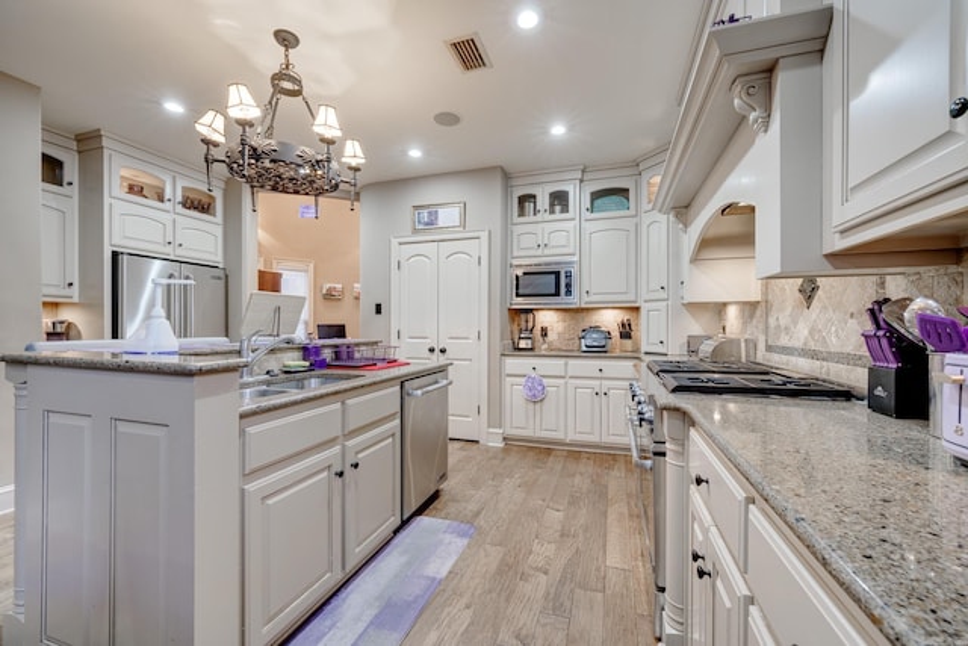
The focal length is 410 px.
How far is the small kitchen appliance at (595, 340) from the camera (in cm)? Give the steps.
Endpoints: (579, 339), (611, 339)
Physical size: about 32.3 cm
Size in pixels = 611 - 579 = 32 px
Distance from the camera = focal length * physical size / size in pixels = 410 * 32.3 / 32 = 413.8 cm
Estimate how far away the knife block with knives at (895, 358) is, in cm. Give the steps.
Endpoints: (890, 298), (898, 418)
Physical size: about 32.2 cm
Size in pixels = sqrt((898 - 890)^2 + (418 - 298)^2) = 120 px
Distance from the camera = focal length * physical size / size in pixels = 410 * 32.2 / 120 = 110.0 cm
